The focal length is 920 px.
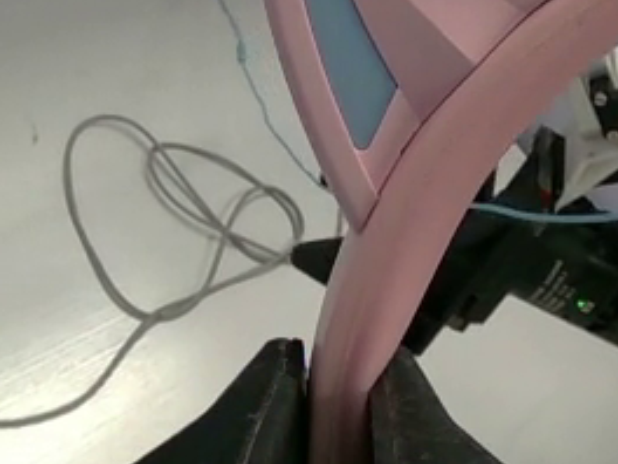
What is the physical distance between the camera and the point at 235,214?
30.13 inches

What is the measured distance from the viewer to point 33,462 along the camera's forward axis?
599 mm

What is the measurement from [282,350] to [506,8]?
0.060 metres

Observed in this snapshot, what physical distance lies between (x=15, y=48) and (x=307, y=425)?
2.295 feet

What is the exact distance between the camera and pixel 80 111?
75.9 cm

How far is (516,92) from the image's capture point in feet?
0.392

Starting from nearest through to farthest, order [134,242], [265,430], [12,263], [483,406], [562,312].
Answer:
[265,430] < [562,312] < [12,263] < [134,242] < [483,406]

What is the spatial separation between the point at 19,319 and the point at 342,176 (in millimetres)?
566

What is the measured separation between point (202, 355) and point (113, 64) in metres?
0.273

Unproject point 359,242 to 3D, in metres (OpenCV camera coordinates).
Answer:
(0.007, 0.001, 0.123)

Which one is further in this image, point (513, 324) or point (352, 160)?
point (513, 324)

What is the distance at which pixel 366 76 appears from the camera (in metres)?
0.121

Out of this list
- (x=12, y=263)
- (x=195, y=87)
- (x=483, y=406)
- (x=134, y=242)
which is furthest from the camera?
(x=195, y=87)

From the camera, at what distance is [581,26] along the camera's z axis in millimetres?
118

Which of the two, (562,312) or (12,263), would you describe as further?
(12,263)

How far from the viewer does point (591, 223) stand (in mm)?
428

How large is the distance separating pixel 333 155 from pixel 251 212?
655 mm

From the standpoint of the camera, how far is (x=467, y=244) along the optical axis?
0.411m

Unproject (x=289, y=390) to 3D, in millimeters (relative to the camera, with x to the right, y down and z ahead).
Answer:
(-3, 21, 123)

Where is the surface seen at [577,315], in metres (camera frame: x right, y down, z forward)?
(0.133, 0.041, 0.444)

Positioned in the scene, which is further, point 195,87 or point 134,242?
point 195,87

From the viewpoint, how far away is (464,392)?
76.5cm
